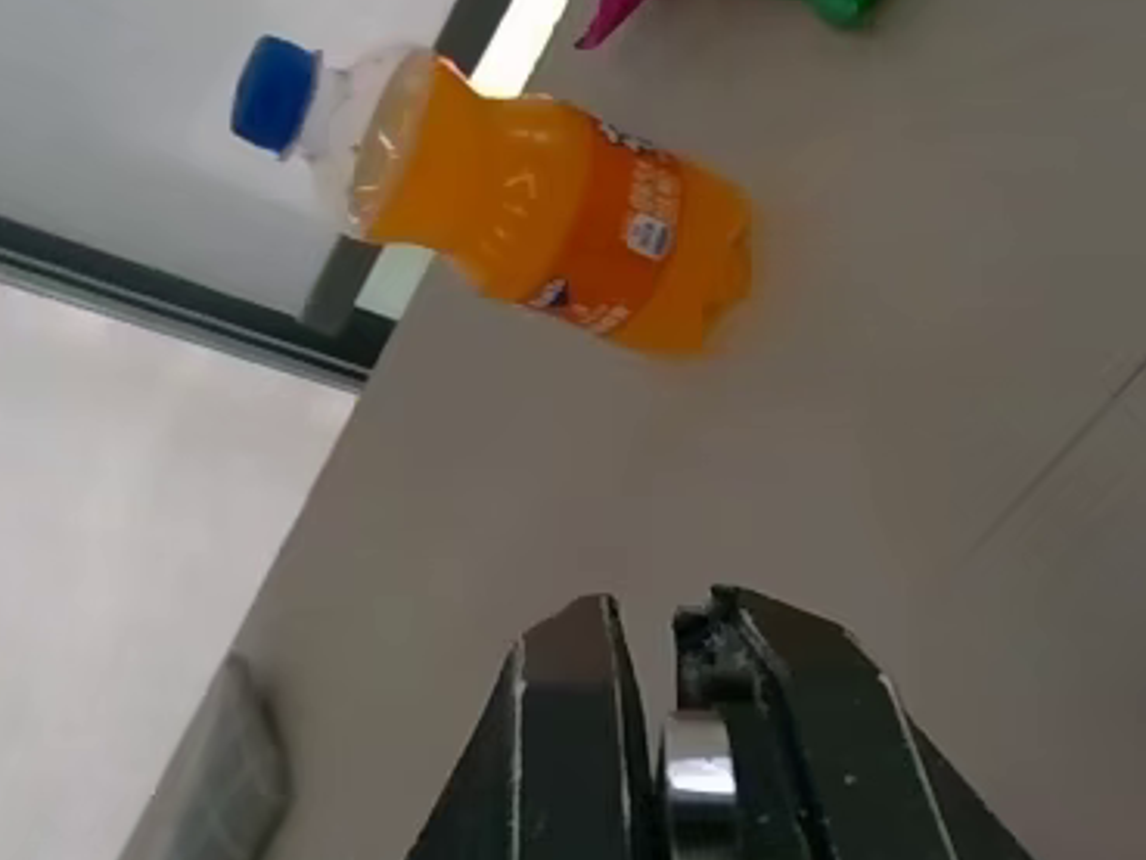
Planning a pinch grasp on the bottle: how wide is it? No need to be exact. Approximately 52 mm
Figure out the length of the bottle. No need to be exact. Approximately 163 mm
